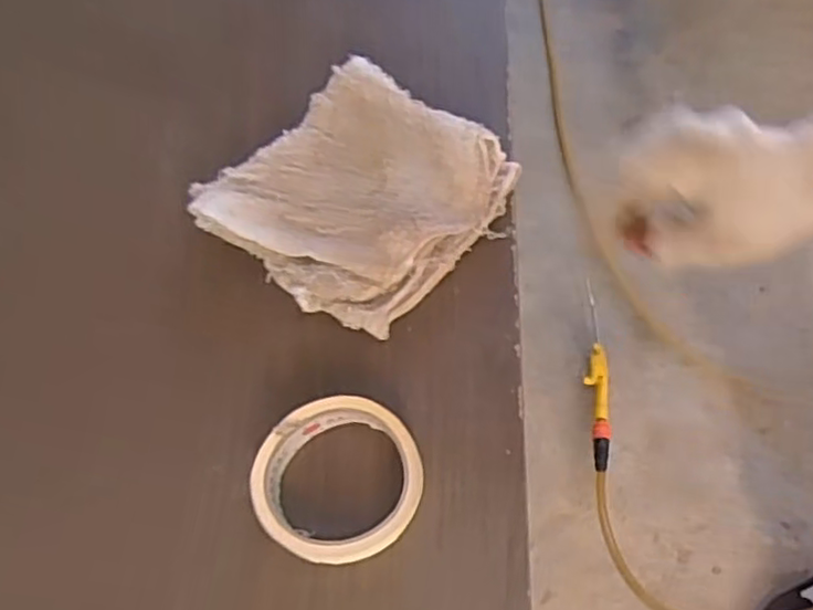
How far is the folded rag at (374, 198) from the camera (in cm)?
48.3
